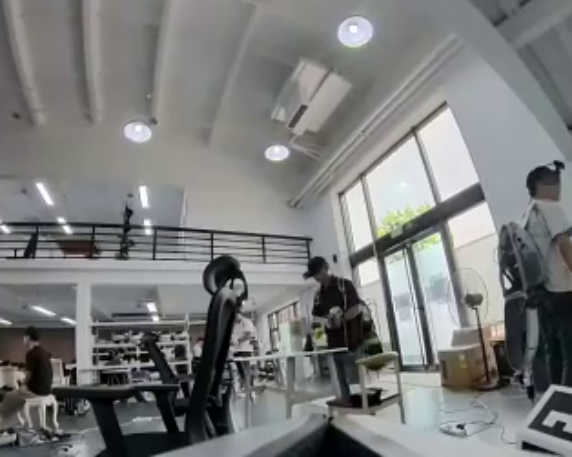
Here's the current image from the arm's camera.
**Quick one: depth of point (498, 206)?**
307 centimeters.

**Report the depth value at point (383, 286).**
535 centimeters.

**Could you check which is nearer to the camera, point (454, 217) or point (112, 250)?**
Point (454, 217).

